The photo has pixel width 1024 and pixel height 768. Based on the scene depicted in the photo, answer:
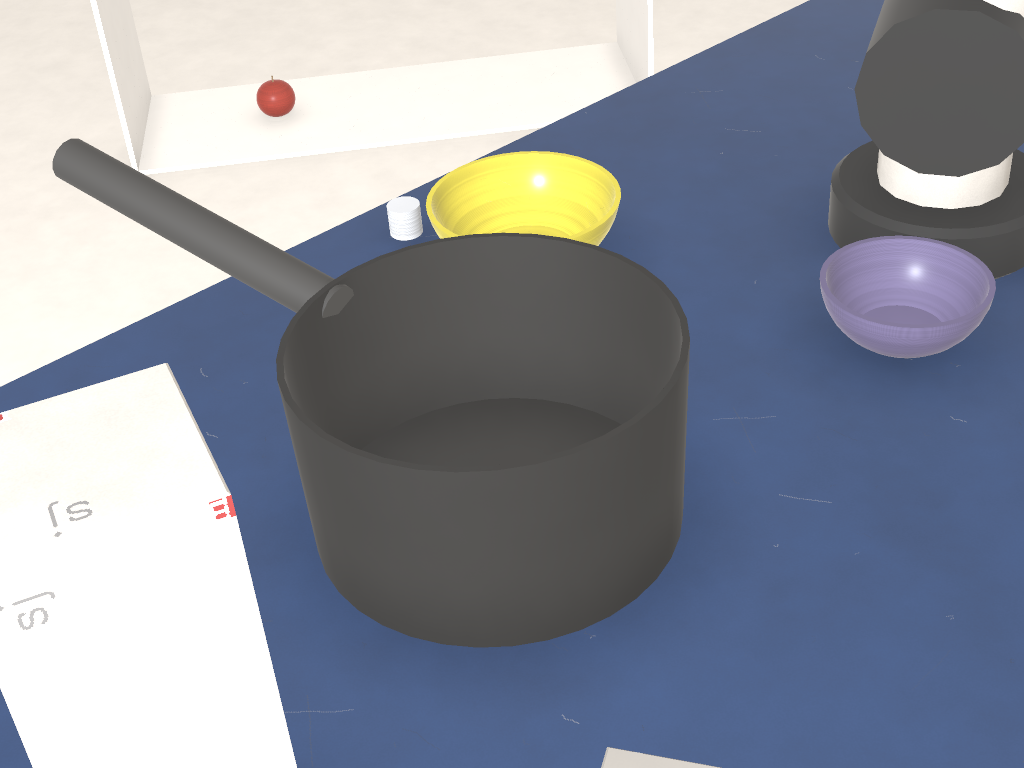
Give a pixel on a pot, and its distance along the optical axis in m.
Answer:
(464, 396), 0.710 m

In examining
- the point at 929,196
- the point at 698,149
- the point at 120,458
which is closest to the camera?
the point at 120,458

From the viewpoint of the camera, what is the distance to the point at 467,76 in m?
2.479

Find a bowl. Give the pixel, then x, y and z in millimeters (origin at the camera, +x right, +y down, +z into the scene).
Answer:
(906, 294), at (206, -47, 755)

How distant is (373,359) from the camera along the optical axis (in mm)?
673

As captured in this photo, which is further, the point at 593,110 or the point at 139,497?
the point at 593,110

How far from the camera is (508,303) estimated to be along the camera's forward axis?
0.681 metres

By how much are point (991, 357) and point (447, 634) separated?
0.319 meters

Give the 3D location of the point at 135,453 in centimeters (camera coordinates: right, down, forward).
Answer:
(-10.0, 1.8, 38.4)

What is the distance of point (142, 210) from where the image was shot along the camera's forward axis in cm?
67.6

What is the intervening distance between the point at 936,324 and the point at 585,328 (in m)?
0.168

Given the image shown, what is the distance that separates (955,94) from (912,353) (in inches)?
5.18

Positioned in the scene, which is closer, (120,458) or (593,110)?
(120,458)

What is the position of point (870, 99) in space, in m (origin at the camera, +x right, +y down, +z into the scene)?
(0.182, -0.144, 0.732)

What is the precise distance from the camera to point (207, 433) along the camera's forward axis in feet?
2.338

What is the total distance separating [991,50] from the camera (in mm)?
697

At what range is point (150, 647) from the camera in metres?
0.384

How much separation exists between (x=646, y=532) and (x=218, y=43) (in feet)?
7.526

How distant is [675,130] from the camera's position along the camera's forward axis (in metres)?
0.939
